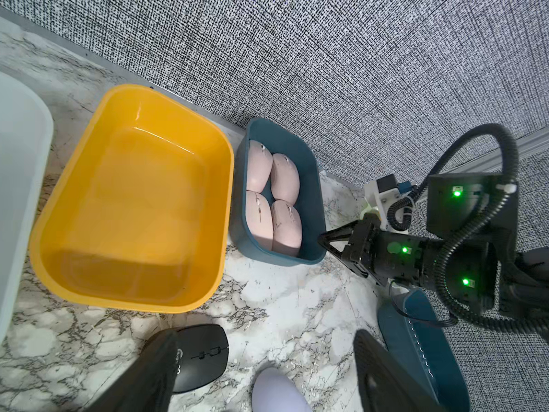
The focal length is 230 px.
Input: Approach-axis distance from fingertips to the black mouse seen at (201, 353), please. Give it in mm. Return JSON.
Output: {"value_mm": 92}
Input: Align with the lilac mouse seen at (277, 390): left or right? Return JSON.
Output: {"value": "right"}
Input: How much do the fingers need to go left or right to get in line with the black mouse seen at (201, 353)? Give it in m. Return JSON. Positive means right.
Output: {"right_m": -0.064}
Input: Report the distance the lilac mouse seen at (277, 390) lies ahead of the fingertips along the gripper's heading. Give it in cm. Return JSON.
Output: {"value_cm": 9.4}
